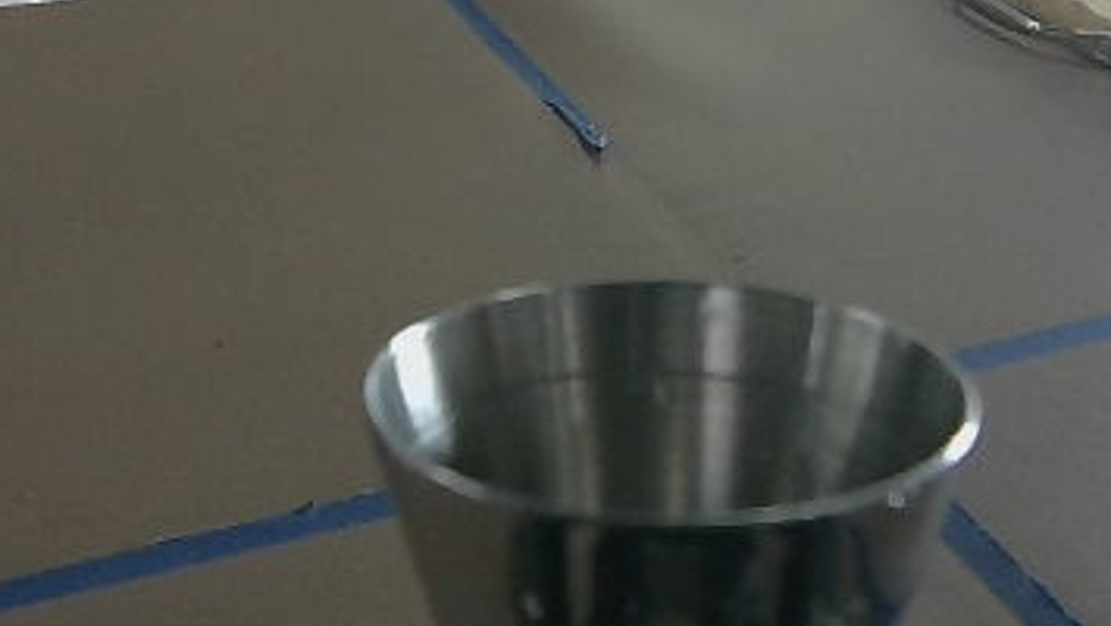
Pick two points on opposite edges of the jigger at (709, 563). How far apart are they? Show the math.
Real size ≈ 6.0 cm
Endpoints: (414, 563), (921, 563)
Apparent size = 921 - 414 = 507 px
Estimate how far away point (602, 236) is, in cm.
45.0
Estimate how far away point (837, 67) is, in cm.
57.0
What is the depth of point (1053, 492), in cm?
33.4
